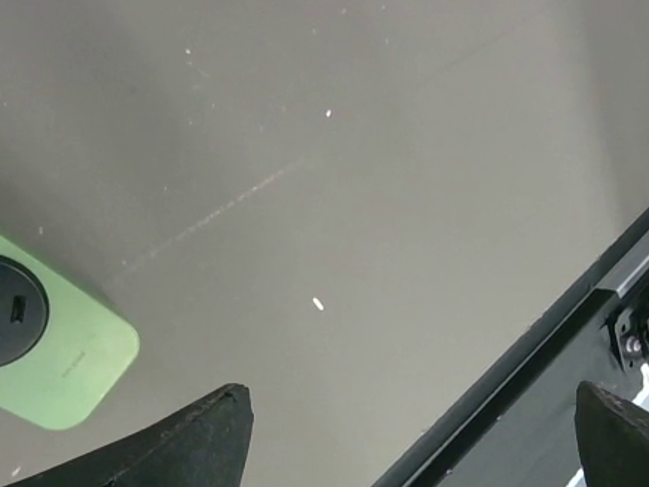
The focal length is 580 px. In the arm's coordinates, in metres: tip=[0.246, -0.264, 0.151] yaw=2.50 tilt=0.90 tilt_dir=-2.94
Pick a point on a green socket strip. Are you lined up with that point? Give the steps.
Green socket strip: pixel (61, 380)
Going straight down, the gripper lands at: (211, 309)
Gap right in the picture ≈ -0.064 m
Gap up in the picture ≈ -0.011 m
Picture right, in the arm's axes = (cos(yaw), sin(yaw)) = (cos(2.50), sin(2.50)) = (-0.801, 0.598)
Picture up, in the arm's axes = (-sin(yaw), cos(yaw)) = (-0.598, -0.801)
Move = gap right × picture right + gap up × picture up = -0.064 × (-0.801, 0.598) + (-0.011) × (-0.598, -0.801) = (0.058, -0.029) m
New position = tip + move = (0.246, -0.264) + (0.058, -0.029) = (0.304, -0.293) m
Length of the move = √(0.058² + (-0.029)²) = 0.065 m
Lined up (within 0.02 m)? 0.065 ≥ 0.02, so no
